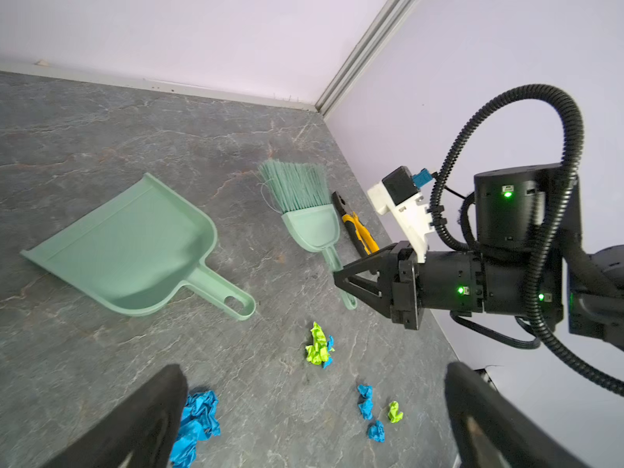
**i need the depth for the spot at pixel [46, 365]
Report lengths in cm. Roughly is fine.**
22 centimeters

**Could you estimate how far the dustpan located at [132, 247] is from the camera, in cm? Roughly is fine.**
30 centimeters

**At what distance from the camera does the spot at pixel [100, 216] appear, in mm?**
290 millimeters

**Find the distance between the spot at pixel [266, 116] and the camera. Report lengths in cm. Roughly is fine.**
54 centimeters

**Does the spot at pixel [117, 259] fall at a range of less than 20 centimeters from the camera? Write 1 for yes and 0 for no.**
0

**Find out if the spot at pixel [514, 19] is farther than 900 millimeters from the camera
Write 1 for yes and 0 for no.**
0

